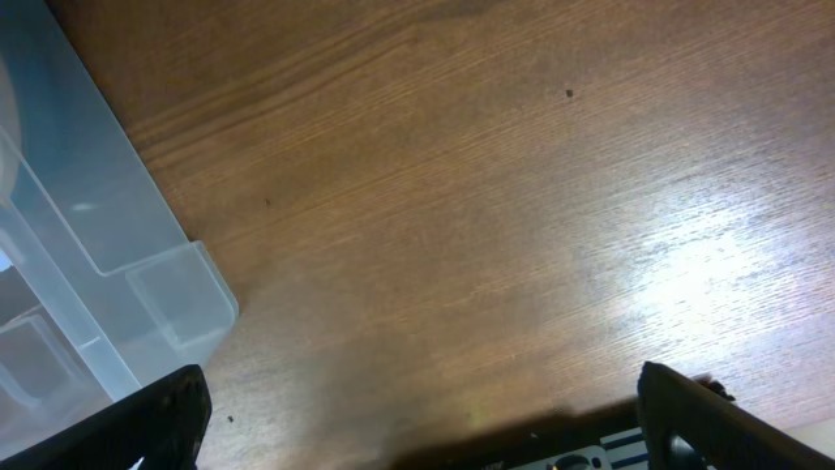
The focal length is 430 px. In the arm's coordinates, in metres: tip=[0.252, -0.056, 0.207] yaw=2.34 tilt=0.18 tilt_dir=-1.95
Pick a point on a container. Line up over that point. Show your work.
Container: at (120, 306)
Going straight down, the gripper lands at: (437, 203)
Gap right in the image: about -0.218 m
Gap up in the image: about -0.069 m
Image right, in the arm's axes = (cos(yaw), sin(yaw)) = (cos(2.34), sin(2.34)) = (-0.696, 0.718)
Image up, in the arm's axes = (-sin(yaw), cos(yaw)) = (-0.718, -0.696)
Move = gap right * image right + gap up * image up = -0.218 * (-0.696, 0.718) + (-0.069) * (-0.718, -0.696) = (0.201, -0.108) m
Target = tip + move = (0.252, -0.056) + (0.201, -0.108) = (0.453, -0.164) m
Length of the move = sqrt(0.201^2 + (-0.108)^2) = 0.228 m
Lined up already (within 0.02 m)? 0.228 >= 0.02, so no
